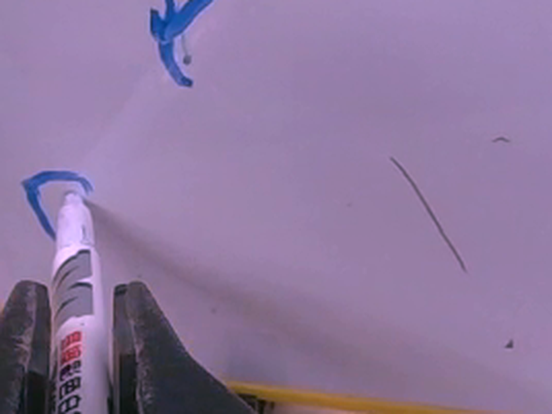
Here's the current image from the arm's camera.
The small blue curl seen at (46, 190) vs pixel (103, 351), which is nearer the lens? pixel (103, 351)
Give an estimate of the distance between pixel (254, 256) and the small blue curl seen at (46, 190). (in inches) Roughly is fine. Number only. 2
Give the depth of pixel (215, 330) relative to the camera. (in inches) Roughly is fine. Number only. 9
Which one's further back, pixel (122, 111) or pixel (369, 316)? pixel (369, 316)
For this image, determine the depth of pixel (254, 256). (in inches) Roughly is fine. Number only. 8
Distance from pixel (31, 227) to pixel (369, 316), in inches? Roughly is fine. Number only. 3
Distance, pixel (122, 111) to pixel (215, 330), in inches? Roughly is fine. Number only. 3
